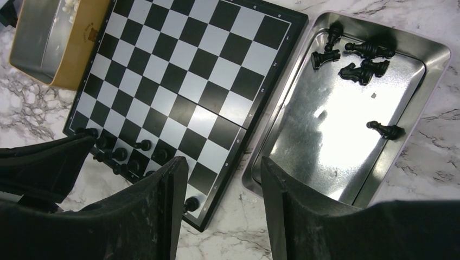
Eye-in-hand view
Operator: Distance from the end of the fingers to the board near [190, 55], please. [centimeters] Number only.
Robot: 19
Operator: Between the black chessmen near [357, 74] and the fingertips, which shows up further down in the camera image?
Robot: the fingertips
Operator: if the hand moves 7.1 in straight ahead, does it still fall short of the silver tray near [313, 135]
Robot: no
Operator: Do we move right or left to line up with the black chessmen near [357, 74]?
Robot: right
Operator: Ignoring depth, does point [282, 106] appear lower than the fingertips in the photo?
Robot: no
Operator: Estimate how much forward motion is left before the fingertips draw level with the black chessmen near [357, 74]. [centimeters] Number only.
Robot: 12
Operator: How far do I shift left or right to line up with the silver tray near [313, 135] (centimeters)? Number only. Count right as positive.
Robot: 10
